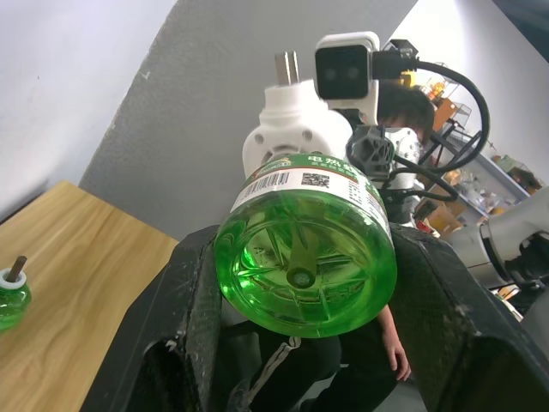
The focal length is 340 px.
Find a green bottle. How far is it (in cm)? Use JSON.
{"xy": [305, 263], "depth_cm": 8.9}
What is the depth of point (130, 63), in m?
0.579
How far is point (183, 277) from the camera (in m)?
0.072
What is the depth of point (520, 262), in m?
0.293
